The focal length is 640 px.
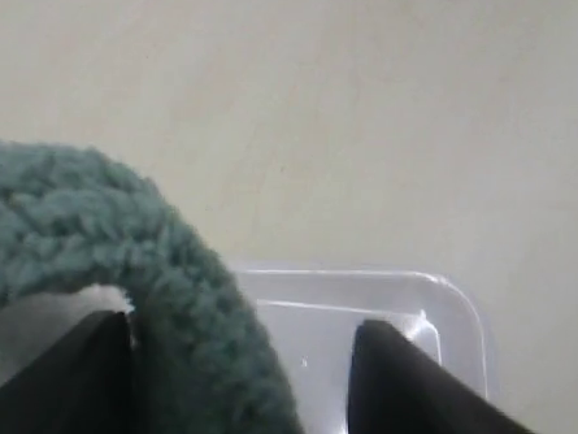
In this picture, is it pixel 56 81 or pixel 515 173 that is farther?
pixel 56 81

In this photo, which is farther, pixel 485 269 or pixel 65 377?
pixel 485 269

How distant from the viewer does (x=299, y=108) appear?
13.94 inches

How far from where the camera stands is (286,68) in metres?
0.371

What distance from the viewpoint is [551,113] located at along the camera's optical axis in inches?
13.01

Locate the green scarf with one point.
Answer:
[208,356]

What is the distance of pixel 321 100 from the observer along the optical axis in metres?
0.355

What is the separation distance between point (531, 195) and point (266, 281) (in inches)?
5.09

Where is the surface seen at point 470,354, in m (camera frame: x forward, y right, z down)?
(0.272, 0.075, 0.057)

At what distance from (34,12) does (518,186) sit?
329 mm

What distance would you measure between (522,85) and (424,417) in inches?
11.49

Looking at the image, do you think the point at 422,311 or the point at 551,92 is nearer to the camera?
the point at 422,311

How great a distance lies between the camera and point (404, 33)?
1.222 feet

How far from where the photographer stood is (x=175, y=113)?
0.364m

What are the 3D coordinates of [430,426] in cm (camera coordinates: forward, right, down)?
(8.3, 1.8, 2.7)

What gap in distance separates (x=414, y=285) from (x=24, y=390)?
8.95 inches

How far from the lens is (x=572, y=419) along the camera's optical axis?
25.5 centimetres

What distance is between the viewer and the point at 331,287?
0.295 metres
